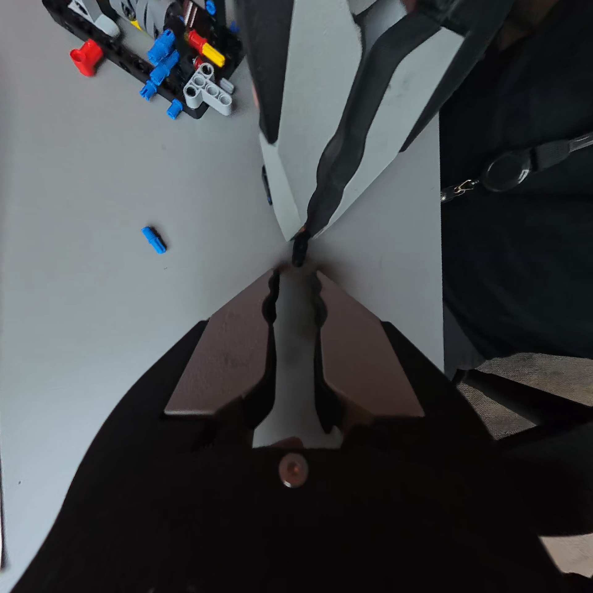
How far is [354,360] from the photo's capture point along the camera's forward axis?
0.078 meters

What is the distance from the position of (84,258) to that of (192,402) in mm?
122

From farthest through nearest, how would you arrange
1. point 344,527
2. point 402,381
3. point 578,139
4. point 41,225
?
1. point 578,139
2. point 41,225
3. point 402,381
4. point 344,527

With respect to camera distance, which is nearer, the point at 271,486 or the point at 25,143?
the point at 271,486

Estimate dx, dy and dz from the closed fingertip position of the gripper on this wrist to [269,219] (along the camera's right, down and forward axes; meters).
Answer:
(-0.017, -0.033, 0.004)

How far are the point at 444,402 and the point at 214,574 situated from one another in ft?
0.202

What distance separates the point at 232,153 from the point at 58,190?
9.6cm

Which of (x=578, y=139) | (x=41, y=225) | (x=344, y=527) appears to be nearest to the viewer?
(x=344, y=527)

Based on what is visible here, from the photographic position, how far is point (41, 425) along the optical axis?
0.418 ft

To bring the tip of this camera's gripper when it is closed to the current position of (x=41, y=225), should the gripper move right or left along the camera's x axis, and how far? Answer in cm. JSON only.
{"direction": "left", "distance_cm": 13.5}

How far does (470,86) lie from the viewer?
246 mm

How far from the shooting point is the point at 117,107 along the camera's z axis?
0.142m

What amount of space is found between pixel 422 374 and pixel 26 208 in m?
0.201

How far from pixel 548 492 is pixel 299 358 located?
0.235 m

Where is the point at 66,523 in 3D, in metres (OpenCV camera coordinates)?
(-0.042, 0.042, 0.046)

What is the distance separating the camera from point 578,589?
196 millimetres

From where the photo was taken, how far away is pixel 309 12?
66mm

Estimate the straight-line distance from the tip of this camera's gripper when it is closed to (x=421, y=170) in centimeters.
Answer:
12.0

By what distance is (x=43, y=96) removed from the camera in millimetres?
135

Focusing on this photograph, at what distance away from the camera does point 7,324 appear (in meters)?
0.127

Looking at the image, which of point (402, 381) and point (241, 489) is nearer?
point (241, 489)

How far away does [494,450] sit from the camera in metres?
0.057

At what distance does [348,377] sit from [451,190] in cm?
24.7

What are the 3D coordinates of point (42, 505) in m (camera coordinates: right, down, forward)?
(-0.128, 0.105, 0.126)

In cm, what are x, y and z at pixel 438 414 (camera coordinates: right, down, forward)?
(3.6, 3.0, 6.4)

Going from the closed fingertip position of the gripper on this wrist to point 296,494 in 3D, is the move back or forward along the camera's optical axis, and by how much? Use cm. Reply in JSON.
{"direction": "back", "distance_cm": 10.6}

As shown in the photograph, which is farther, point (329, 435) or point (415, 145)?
point (415, 145)
